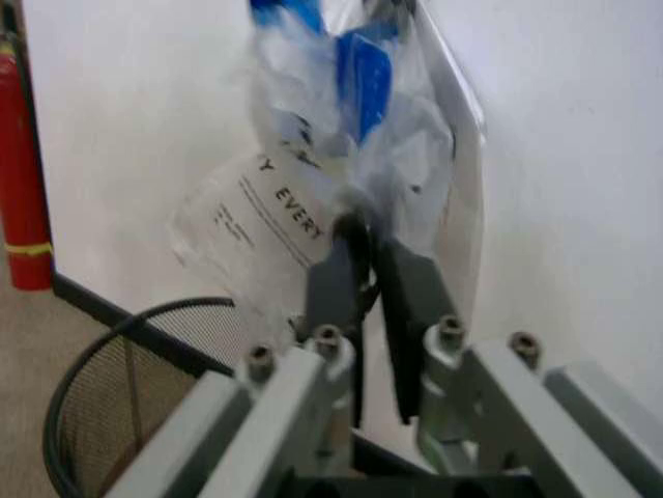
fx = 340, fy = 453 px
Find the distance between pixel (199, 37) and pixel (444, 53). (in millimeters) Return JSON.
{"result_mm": 404}
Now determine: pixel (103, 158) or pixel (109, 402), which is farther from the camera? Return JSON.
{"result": "pixel (103, 158)"}
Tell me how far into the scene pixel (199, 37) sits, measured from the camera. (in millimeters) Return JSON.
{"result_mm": 565}
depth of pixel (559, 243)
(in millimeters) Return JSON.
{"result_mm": 406}
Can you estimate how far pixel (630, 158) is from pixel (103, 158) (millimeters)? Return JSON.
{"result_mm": 906}
